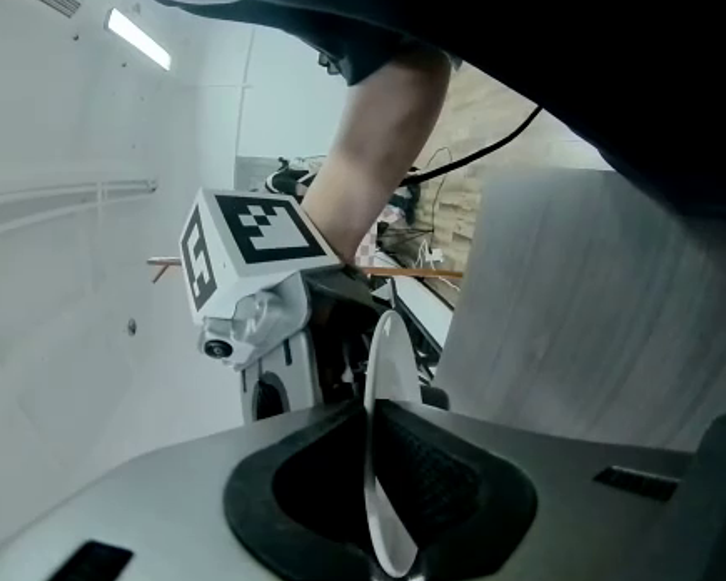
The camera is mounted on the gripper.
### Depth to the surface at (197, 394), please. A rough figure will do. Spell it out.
Four hundred twenty-four centimetres

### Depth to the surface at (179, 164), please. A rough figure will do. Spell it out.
Three hundred centimetres

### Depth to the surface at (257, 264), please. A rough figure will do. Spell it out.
Eleven centimetres

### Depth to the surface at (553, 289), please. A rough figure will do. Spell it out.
Thirty-two centimetres

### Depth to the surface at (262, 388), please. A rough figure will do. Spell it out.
Fifteen centimetres

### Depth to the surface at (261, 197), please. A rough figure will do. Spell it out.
Fourteen centimetres

